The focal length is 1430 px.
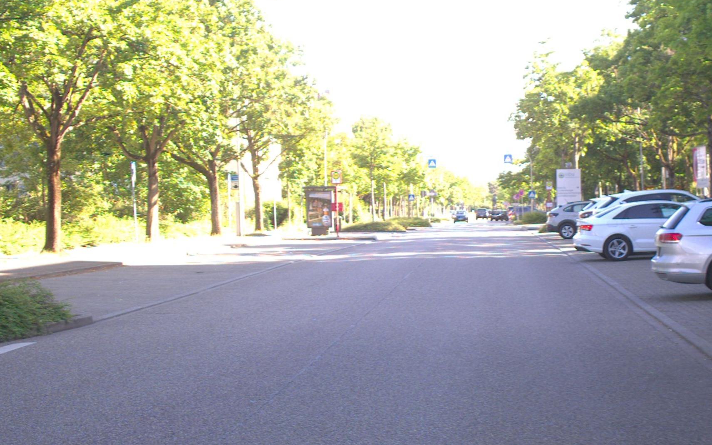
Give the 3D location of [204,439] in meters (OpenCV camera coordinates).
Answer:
(-1.00, 1.42, 9.37)

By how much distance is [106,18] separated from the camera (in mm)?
35260

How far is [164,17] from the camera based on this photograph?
38.2 meters

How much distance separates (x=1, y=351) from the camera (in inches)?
619

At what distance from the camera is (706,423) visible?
9.88 metres

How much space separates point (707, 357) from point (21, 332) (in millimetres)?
8101

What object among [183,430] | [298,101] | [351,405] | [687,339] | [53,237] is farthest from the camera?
[298,101]

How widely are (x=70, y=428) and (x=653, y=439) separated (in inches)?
157

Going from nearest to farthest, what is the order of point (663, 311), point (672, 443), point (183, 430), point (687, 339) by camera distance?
point (672, 443) < point (183, 430) < point (687, 339) < point (663, 311)

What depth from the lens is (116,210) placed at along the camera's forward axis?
59.3m

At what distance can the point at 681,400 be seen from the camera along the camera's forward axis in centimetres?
1098

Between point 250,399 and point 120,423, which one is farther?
point 250,399

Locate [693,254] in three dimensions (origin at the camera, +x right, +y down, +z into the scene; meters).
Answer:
(4.81, 0.46, 20.31)

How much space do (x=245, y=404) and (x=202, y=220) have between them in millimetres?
64653

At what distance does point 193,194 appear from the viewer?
76992 millimetres

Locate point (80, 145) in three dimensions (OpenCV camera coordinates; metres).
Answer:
(-9.51, -2.63, 49.30)

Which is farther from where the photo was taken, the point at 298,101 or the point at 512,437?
the point at 298,101

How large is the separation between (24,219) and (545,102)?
114ft

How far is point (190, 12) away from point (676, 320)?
25573mm

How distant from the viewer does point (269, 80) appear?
4941 cm

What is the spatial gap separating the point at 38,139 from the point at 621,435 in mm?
38387

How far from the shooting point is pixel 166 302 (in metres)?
23.1

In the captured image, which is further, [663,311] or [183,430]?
[663,311]
